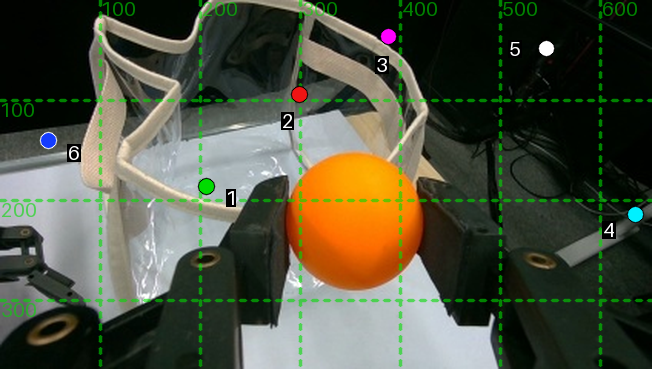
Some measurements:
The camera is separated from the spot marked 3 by 1.4 metres.
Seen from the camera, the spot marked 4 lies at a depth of 1.3 metres.
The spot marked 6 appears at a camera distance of 1.2 metres.
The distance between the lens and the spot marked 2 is 0.4 metres.
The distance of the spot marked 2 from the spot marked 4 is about 1.5 metres.
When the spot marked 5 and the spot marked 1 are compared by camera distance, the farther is the spot marked 5.
